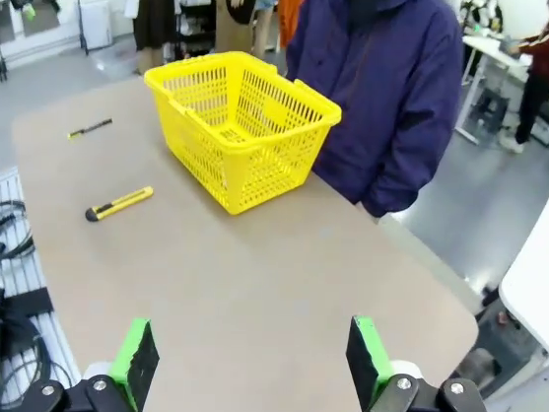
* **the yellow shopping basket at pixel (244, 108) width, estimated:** 382 millimetres.
